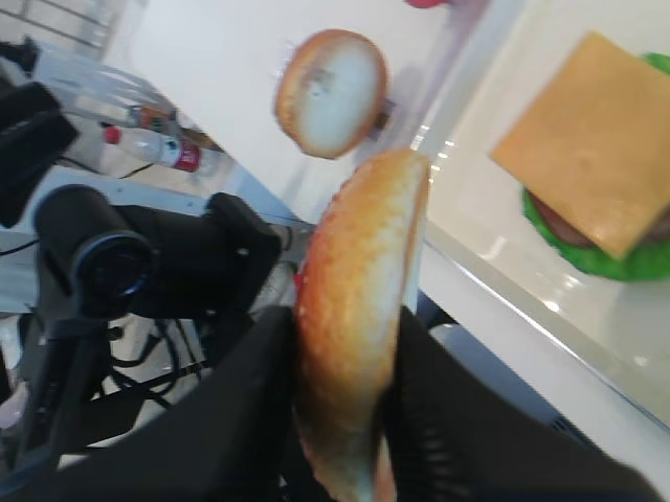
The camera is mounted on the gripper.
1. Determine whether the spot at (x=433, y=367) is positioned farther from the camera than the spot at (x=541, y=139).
nope
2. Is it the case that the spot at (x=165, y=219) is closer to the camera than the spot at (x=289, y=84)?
nope
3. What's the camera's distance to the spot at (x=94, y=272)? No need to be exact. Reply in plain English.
Roughly 0.38 m from the viewpoint.
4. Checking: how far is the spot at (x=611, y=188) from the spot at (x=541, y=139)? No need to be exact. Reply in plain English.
Looks like 0.05 m.
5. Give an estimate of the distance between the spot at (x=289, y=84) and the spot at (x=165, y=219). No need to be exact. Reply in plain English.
Around 0.18 m.
